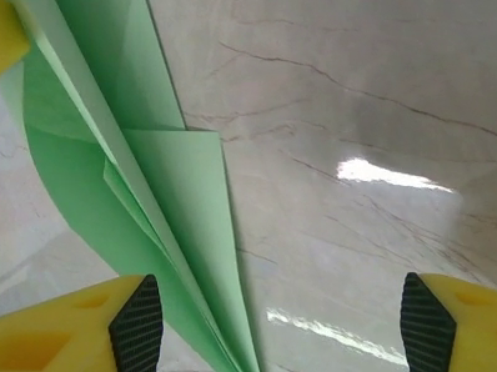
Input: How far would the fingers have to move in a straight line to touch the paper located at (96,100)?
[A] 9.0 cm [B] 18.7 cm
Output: A
